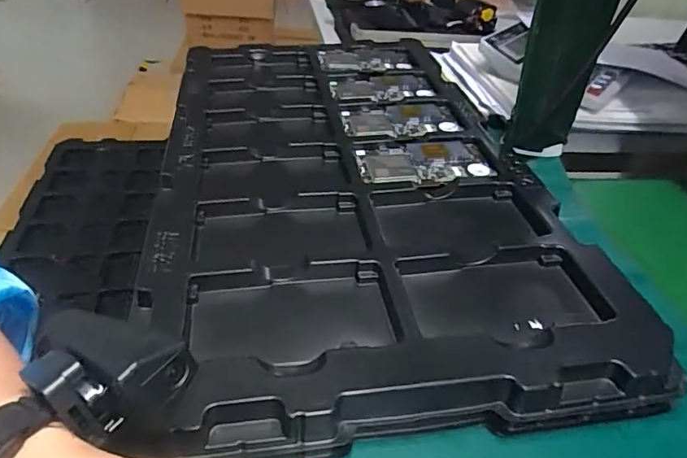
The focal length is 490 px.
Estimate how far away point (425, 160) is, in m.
0.467
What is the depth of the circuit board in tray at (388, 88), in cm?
60.0
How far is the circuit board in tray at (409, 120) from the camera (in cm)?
53.0
